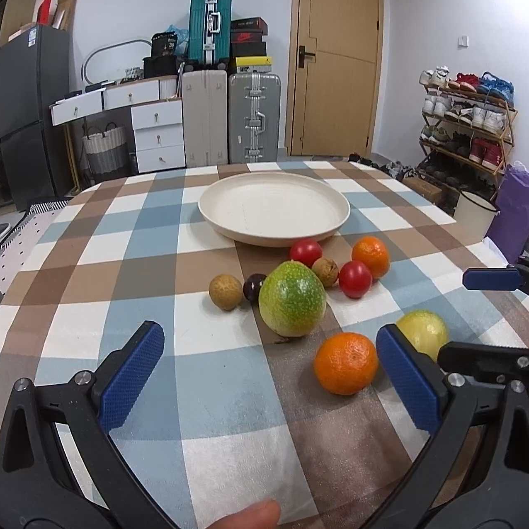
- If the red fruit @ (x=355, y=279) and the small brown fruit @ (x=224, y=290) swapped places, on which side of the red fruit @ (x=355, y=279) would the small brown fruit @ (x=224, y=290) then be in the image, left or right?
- Right.
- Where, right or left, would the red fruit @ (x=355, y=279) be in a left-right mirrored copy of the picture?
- Left.
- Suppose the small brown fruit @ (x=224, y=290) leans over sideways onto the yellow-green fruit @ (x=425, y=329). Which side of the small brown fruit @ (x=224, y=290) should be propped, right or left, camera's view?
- Right.
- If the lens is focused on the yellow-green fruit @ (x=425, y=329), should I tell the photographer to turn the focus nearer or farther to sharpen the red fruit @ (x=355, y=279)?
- Farther.
